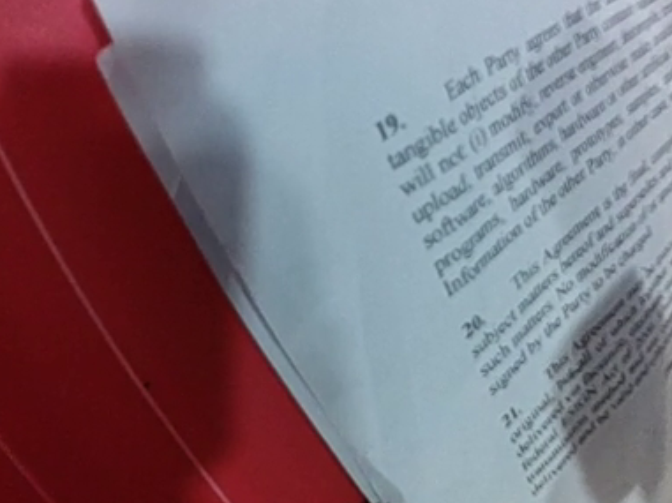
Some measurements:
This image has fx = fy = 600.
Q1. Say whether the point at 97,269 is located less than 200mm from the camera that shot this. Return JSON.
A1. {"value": true}

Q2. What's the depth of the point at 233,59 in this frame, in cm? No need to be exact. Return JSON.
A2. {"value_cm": 7}

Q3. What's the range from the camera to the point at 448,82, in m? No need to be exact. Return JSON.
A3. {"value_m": 0.09}

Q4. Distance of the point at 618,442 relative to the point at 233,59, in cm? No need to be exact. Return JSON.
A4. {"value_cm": 12}

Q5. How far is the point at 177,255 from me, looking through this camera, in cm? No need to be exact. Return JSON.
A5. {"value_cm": 7}

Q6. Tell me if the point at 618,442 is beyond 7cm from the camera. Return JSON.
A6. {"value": true}

